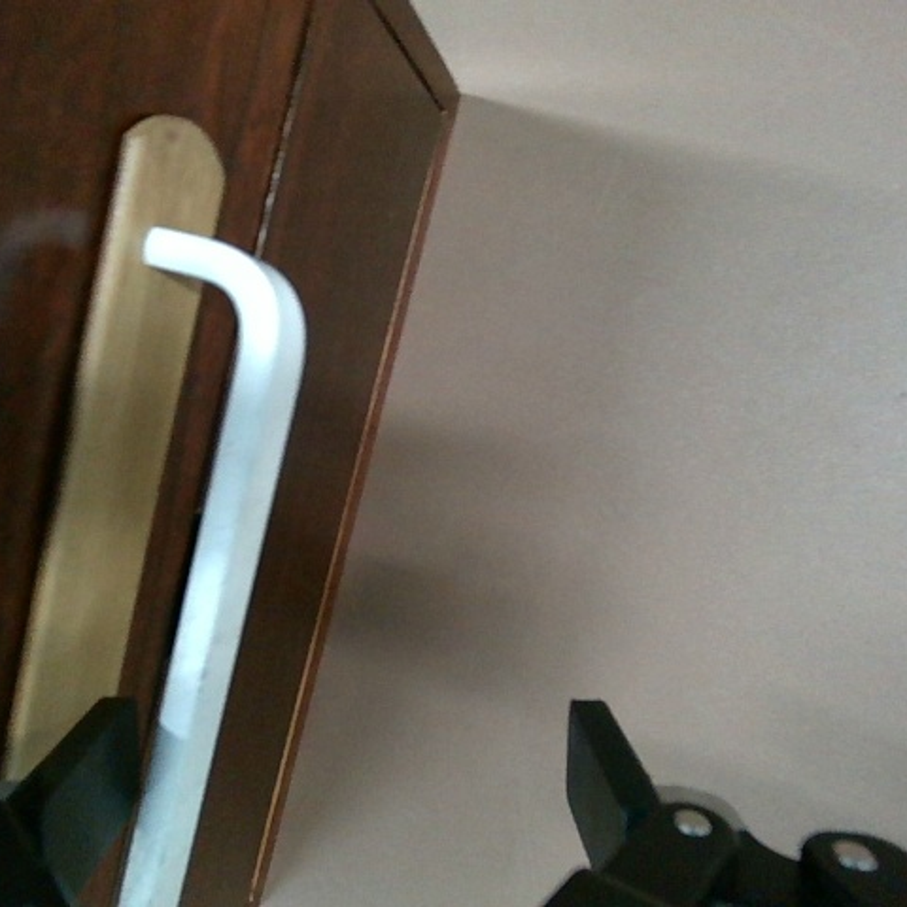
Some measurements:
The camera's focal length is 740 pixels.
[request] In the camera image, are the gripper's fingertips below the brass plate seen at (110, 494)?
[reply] Yep
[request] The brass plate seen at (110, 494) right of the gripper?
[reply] Nope
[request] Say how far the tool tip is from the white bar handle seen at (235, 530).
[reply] 0.061 m
